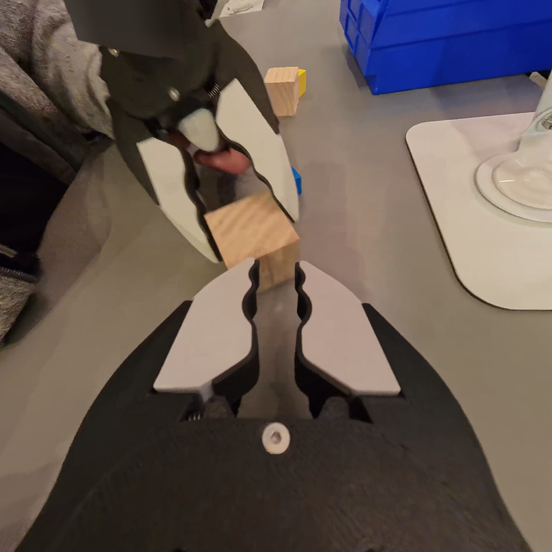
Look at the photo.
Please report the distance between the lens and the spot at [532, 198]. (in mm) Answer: 191
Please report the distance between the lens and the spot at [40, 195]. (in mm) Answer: 257
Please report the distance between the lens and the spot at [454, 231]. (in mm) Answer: 193
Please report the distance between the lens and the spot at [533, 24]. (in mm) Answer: 250
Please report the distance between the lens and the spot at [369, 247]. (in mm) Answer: 200
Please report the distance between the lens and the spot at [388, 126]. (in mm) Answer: 276
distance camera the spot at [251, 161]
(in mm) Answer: 157
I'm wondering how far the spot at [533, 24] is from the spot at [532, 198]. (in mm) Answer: 225
